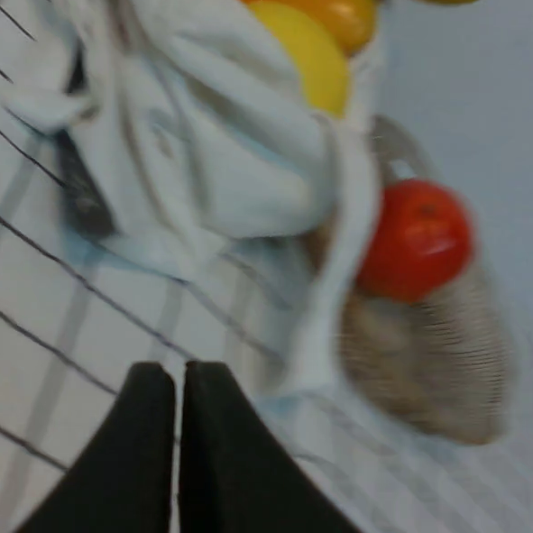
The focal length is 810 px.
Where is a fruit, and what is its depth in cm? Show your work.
Position in the image: (316, 55)
Endpoints: (279, 3), (344, 107)
Span in the image = √((344 − 279)² + (107 − 3)²) = 123 px
True span ≈ 6.3 cm
Depth = focal length × true span / span in the image = 810 × 6.3 / 123 = 41.5 cm
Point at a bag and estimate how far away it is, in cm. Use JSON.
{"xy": [197, 126], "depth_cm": 37.5}
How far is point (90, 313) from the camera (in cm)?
33.4
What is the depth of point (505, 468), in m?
0.660
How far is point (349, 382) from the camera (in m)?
0.501
